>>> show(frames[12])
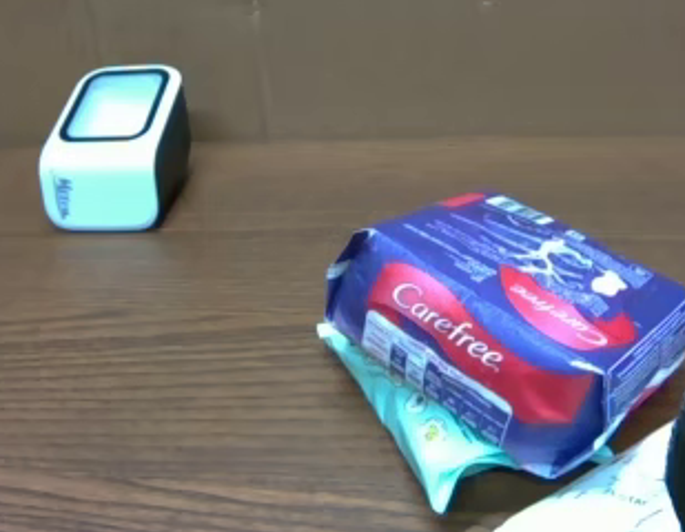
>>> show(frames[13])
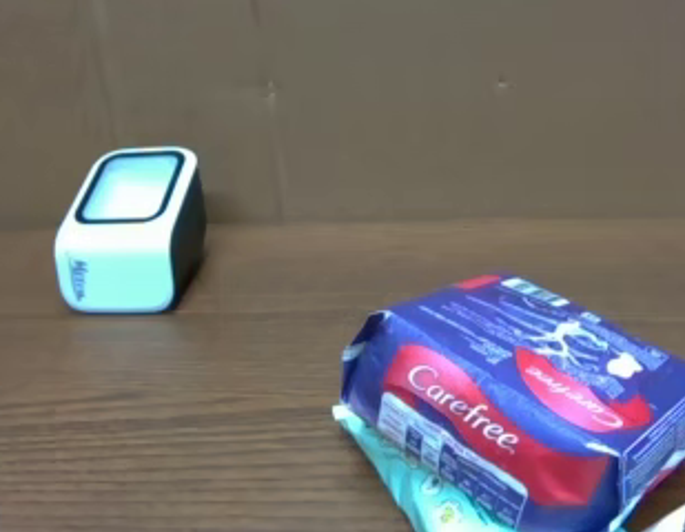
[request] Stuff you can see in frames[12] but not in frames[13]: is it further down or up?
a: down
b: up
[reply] a
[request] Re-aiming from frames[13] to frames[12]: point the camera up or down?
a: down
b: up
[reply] a
